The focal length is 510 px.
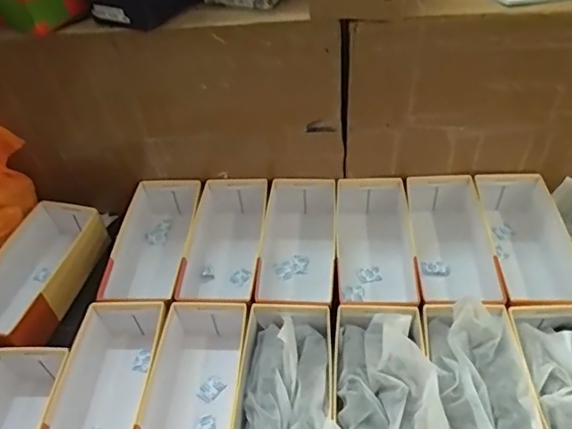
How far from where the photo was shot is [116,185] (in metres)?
1.076

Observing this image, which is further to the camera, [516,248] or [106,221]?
[106,221]

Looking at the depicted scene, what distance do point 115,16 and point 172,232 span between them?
0.427 m

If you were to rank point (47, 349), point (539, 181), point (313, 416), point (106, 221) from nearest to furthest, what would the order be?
point (313, 416), point (47, 349), point (539, 181), point (106, 221)

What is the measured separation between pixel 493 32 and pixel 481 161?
27.7 cm

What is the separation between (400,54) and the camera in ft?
2.569

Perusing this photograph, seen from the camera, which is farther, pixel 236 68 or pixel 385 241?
pixel 385 241

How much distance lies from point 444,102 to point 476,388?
452 mm

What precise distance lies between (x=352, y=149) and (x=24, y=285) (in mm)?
684

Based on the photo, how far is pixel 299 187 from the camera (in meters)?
0.993

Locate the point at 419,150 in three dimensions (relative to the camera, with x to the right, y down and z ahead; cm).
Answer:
(24.5, -11.7, 93.4)

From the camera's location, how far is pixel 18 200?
3.227 feet

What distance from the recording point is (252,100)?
0.914 meters

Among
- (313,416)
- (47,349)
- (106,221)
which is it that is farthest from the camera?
(106,221)

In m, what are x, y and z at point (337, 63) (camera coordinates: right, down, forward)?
(0.081, -0.236, 0.799)

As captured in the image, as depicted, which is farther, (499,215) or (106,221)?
(106,221)

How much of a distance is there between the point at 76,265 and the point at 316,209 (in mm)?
486

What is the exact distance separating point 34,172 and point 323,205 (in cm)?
59.5

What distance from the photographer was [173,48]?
31.16 inches

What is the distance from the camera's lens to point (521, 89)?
0.825 meters

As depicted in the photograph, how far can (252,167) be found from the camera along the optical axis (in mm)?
1108

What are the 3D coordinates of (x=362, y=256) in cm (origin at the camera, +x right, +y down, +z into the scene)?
(14.4, 8.0, 95.9)

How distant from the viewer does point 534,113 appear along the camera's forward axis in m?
0.858
